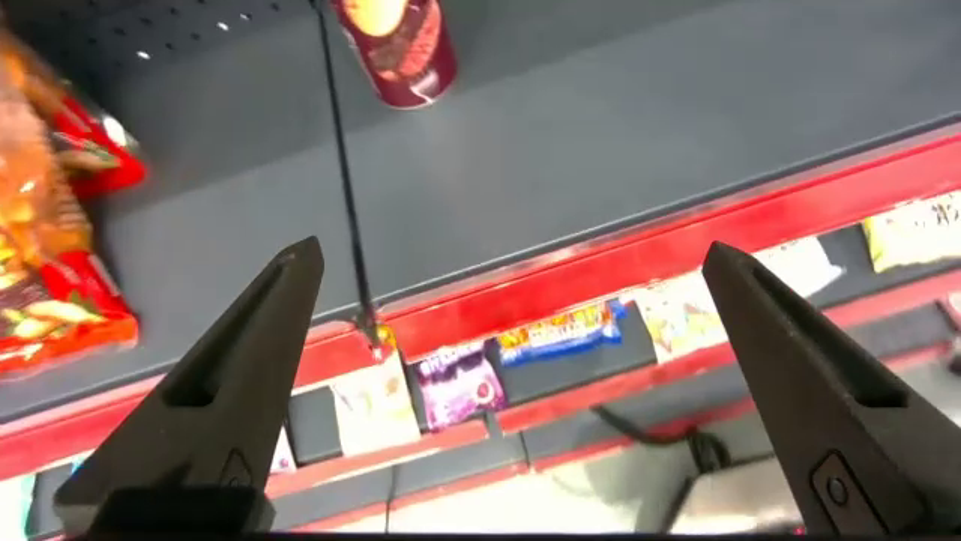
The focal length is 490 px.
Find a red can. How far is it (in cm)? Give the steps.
Position in the image: (395, 30)
Edges: (361, 58), (445, 30)
Size in pixels = sqrt((445 - 361)**2 + (58 - 30)**2) = 89 px
Actual size ~ 5.8 cm
Depth = focal length * actual size / size in pixels = 490 * 5.8 / 89 = 31.9 cm
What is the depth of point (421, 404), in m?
0.680
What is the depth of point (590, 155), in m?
0.307
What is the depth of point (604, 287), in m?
0.299
